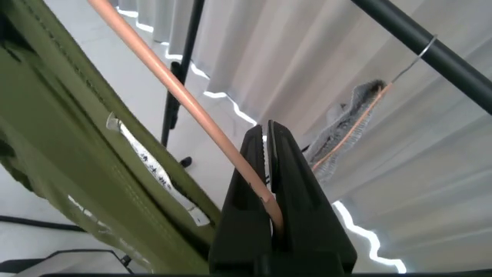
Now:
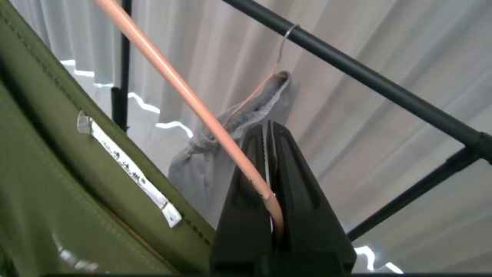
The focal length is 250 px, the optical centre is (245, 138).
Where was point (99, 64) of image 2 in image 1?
[159, 20]
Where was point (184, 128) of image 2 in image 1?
[231, 100]
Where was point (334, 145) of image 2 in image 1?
[396, 152]
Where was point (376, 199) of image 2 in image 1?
[428, 218]
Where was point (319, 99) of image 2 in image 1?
[393, 100]
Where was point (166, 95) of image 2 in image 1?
[219, 64]
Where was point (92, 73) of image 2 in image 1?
[152, 28]
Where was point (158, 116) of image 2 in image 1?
[208, 84]
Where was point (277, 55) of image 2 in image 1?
[355, 41]
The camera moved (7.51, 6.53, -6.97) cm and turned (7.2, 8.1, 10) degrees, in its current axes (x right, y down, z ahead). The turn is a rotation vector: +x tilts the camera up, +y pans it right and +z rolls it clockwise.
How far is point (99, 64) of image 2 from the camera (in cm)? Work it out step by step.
In image 1: (159, 20)
Lens distortion: small
Corrected for the turn = (159, 20) rotated by (-7.2, -8.1, -10) degrees = (105, 70)
Parallax in x = 105 − 99 = 6 px, too small to triangulate
Depth by eye ≈ 163.3 cm
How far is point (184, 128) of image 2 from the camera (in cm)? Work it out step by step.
In image 1: (231, 100)
Lens distortion: small
Corrected for the turn = (231, 100) rotated by (-7.2, -8.1, -10) degrees = (192, 137)
Parallax in y = 137 − 128 = 9 px, too small to triangulate
Depth by eye ≈ 169.2 cm
